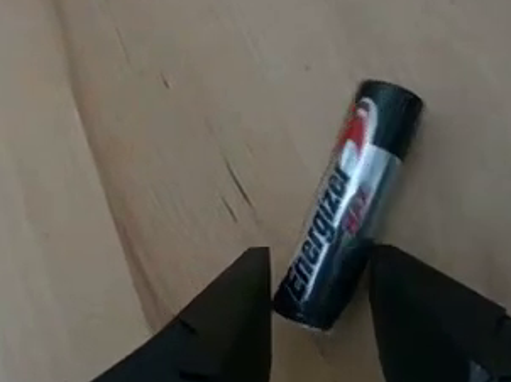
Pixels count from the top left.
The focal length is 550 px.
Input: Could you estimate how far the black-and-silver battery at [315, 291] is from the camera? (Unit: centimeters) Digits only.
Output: 10.4
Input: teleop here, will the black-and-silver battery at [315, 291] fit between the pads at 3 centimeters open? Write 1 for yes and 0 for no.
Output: 1
